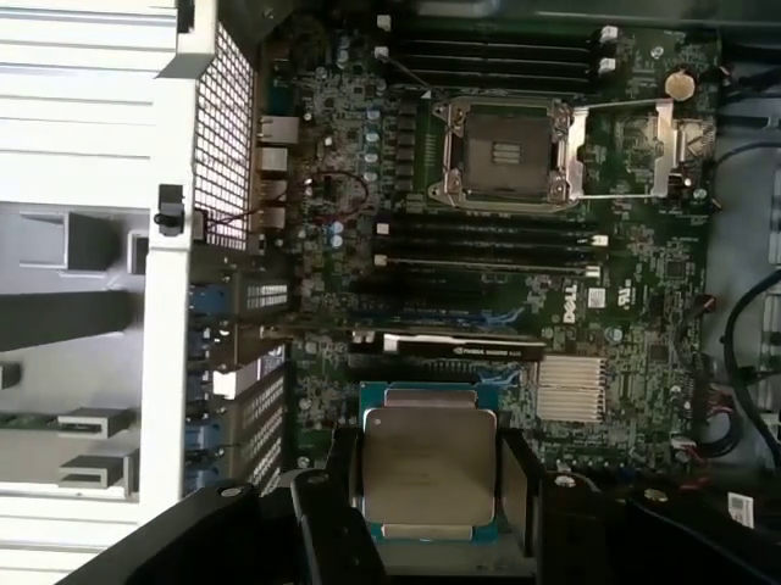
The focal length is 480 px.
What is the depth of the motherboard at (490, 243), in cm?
32.9
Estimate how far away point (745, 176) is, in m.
0.343
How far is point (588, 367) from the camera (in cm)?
32.8
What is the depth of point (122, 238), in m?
0.352
